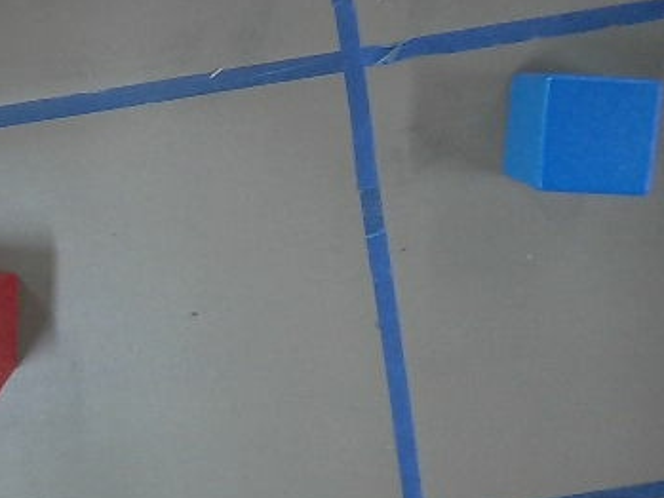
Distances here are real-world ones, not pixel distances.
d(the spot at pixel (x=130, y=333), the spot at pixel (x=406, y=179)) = 15 cm.
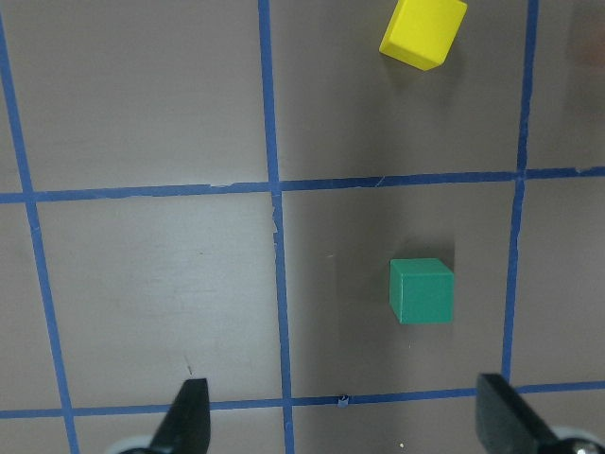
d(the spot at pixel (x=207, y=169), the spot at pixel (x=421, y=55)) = 22 cm.
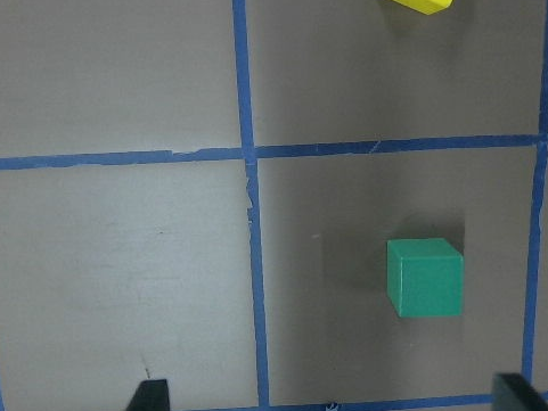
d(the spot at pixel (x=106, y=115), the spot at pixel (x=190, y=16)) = 10 cm.
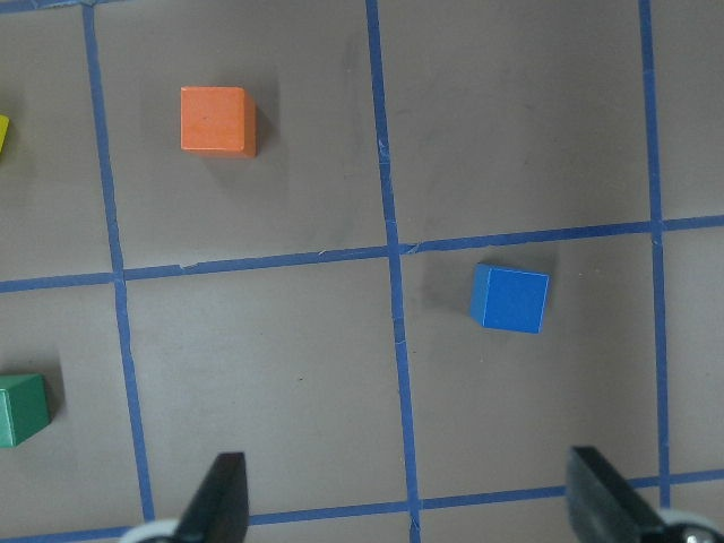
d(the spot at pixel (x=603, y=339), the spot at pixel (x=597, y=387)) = 4 cm.
